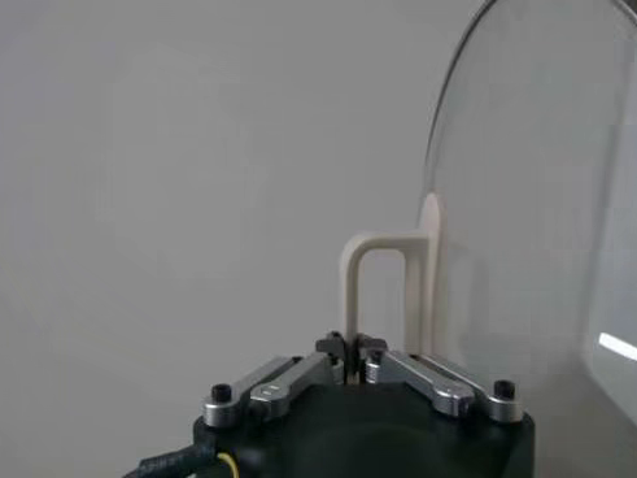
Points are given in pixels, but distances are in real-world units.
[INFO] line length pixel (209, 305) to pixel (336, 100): 31.9 cm
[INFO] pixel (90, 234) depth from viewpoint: 58.6 cm
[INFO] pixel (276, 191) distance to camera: 54.6 cm
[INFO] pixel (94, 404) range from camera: 64.4 cm
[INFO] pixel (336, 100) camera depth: 51.4 cm
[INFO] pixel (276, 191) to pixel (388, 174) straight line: 14.2 cm
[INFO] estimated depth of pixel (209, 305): 59.0 cm
